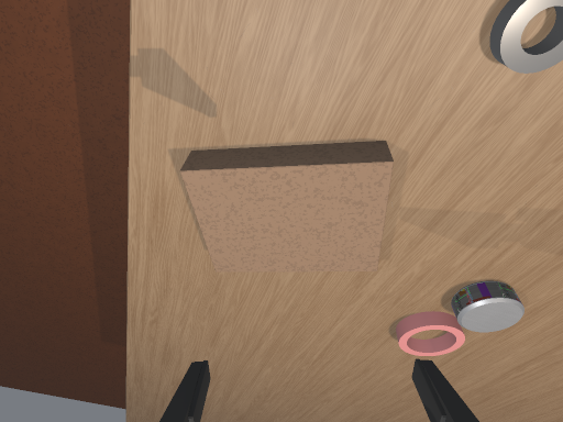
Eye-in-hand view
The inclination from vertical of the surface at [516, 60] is 90 deg.
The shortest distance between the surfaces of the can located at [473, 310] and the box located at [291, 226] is 16 centimeters.
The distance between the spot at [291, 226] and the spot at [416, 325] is 30 centimeters.
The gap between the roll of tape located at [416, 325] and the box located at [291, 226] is 18 centimeters.
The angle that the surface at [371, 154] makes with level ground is 90 deg.
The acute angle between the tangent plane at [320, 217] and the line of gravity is 90 deg.
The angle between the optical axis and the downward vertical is 41 deg.
